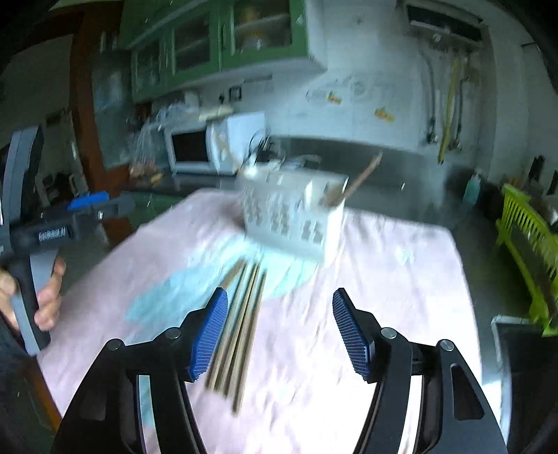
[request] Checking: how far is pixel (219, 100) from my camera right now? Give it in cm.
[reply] 104.0 cm.
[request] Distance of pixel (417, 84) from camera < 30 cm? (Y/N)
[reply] N.
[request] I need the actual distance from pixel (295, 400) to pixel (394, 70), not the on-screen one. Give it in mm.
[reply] 1136 mm.
